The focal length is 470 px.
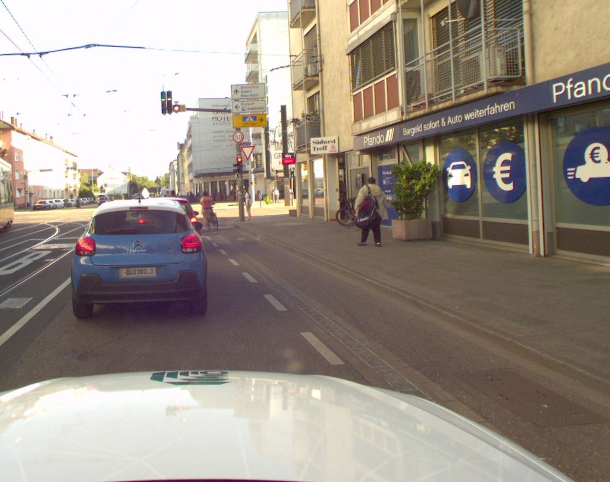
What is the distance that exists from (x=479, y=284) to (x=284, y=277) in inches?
121

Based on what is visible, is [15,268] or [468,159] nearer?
[15,268]

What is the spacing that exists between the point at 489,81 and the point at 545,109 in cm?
117

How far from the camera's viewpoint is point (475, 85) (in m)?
10.1

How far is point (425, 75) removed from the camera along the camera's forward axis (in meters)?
11.9

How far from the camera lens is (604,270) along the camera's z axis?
26.3ft

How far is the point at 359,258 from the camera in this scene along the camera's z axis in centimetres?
997

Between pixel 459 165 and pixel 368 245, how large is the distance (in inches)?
105

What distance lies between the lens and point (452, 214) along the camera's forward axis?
12.2 meters

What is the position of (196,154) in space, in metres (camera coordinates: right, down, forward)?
(-17.06, -13.15, 71.33)

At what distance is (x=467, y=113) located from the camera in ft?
33.8

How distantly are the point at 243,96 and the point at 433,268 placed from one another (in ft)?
54.6

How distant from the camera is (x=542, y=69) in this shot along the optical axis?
916 centimetres

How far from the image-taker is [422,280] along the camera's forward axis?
310 inches

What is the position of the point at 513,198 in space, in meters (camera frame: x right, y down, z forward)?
(3.74, -0.87, 10.30)

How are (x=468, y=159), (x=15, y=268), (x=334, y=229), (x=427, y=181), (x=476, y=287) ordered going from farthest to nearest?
(x=334, y=229)
(x=427, y=181)
(x=468, y=159)
(x=15, y=268)
(x=476, y=287)

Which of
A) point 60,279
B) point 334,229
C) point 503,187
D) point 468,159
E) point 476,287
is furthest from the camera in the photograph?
point 334,229

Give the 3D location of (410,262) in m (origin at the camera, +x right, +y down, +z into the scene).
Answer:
(1.70, 0.34, 9.23)

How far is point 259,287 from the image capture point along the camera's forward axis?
784 cm

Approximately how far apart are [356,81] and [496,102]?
6226mm

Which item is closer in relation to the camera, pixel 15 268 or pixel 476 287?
pixel 476 287

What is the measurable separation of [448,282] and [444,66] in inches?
206

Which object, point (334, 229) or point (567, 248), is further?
point (334, 229)
